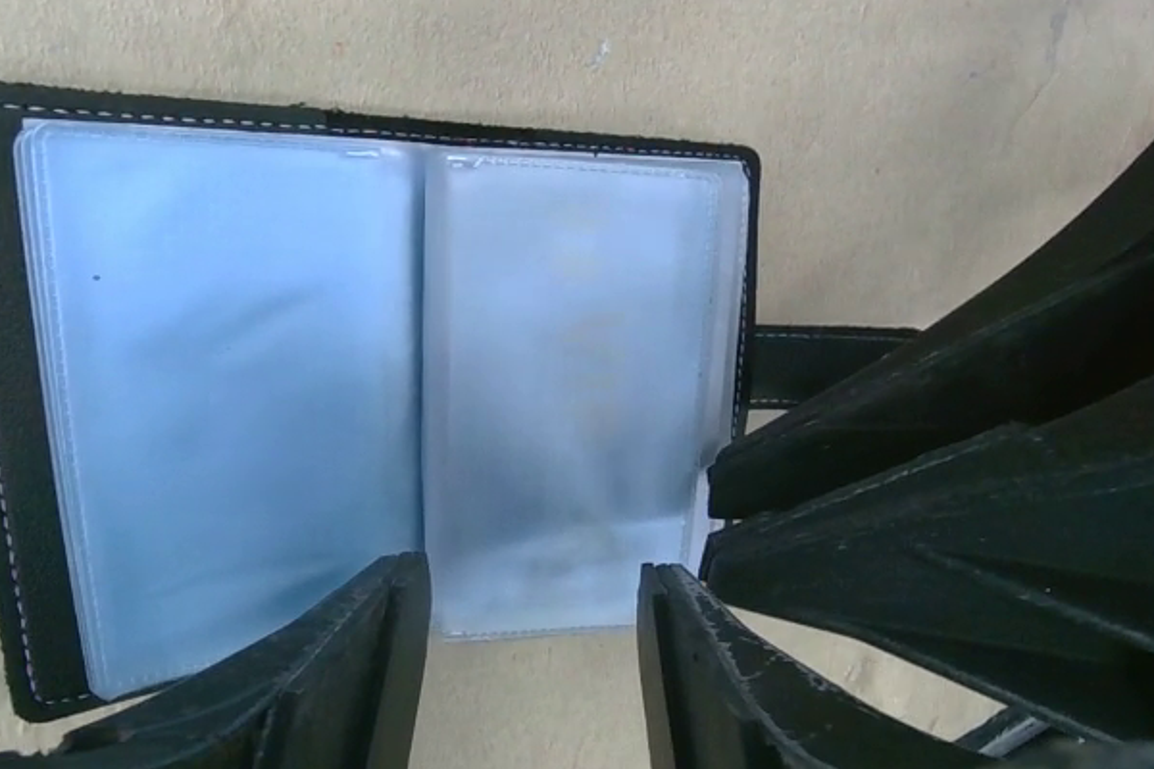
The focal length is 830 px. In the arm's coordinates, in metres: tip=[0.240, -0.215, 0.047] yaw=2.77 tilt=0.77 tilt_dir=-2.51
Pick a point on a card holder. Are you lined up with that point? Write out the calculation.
Card holder: at (231, 375)
Where the gripper would land if it went straight down: (491, 541)
Gap right in the picture ≈ -0.046 m
Gap up in the picture ≈ 0.035 m
Picture right, in the arm's axes = (cos(yaw), sin(yaw)) = (cos(2.77), sin(2.77)) = (-0.932, 0.363)
Picture up, in the arm's axes = (-sin(yaw), cos(yaw)) = (-0.363, -0.932)
Move = gap right × picture right + gap up × picture up = -0.046 × (-0.932, 0.363) + 0.035 × (-0.363, -0.932) = (0.030, -0.049) m
New position = tip + move = (0.240, -0.215) + (0.030, -0.049) = (0.270, -0.264) m
Distance to move = √(0.030² + (-0.049)²) = 0.057 m
Lined up (within 0.02 m)? 0.057 ≥ 0.02, so no
